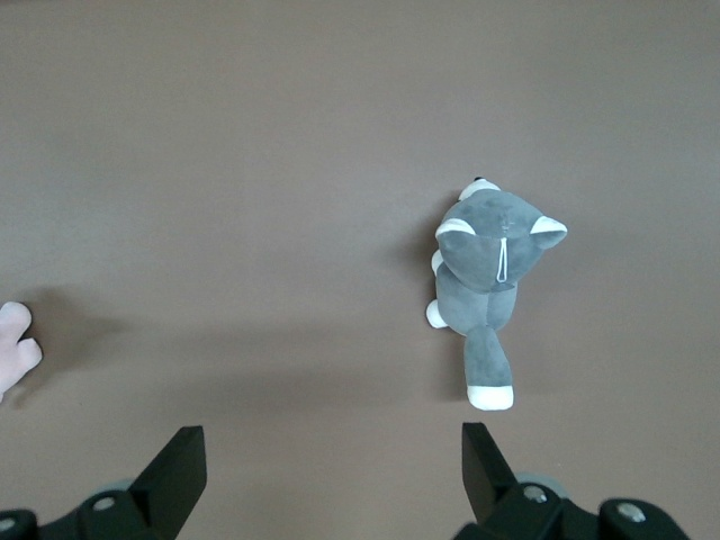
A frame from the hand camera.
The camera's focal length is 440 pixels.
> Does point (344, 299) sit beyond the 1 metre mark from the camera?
no
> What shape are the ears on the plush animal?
Roughly triangular
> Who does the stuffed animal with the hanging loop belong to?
The photo doesn't show who owns it, so I can't tell.
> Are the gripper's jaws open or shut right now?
The gripper is open, with a wide gap between its two jaws.
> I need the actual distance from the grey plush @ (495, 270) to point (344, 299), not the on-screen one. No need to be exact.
0.22 metres
